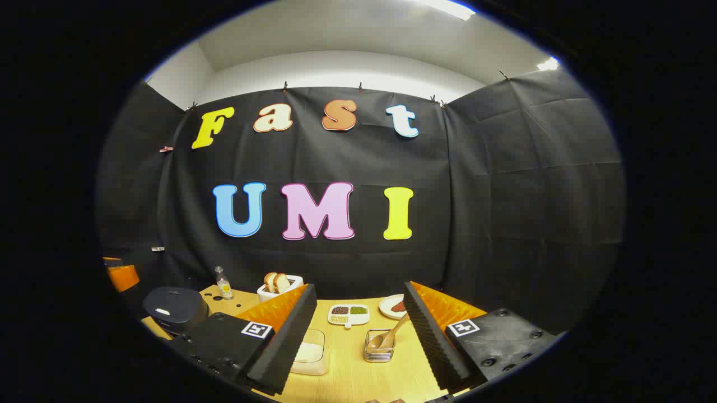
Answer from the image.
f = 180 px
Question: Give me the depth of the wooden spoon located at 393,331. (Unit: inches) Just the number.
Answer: 13.3

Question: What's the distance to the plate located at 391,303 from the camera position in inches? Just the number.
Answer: 26.4

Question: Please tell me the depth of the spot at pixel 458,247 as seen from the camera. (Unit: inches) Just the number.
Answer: 37.7

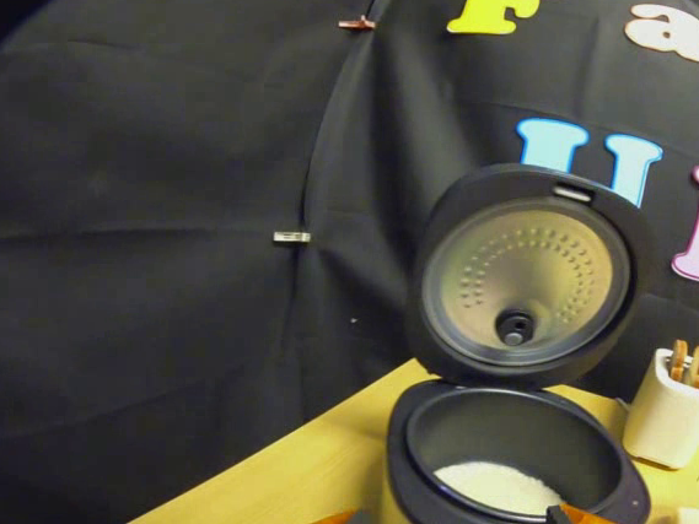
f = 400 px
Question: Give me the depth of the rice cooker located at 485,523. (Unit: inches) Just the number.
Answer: 7.5

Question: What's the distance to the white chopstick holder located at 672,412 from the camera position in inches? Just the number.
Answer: 15.2

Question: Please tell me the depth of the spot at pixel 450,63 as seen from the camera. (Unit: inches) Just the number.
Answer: 35.6

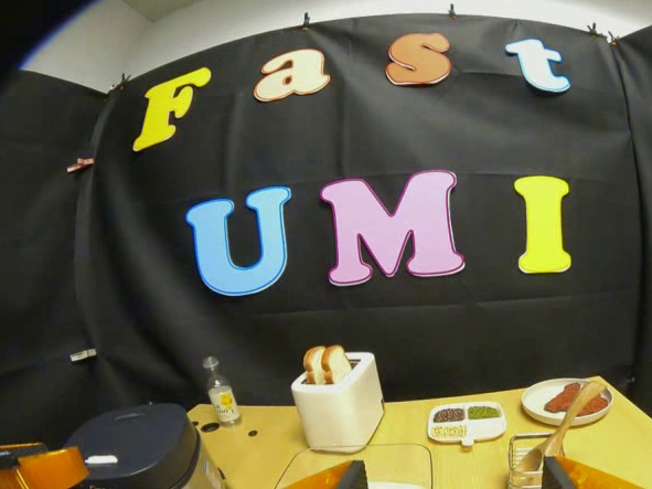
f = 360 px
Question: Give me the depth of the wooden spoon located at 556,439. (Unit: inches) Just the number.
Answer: 12.0

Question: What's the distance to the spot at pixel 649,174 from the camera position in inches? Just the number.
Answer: 30.7

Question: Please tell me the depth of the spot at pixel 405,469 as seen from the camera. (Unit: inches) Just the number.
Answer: 16.4

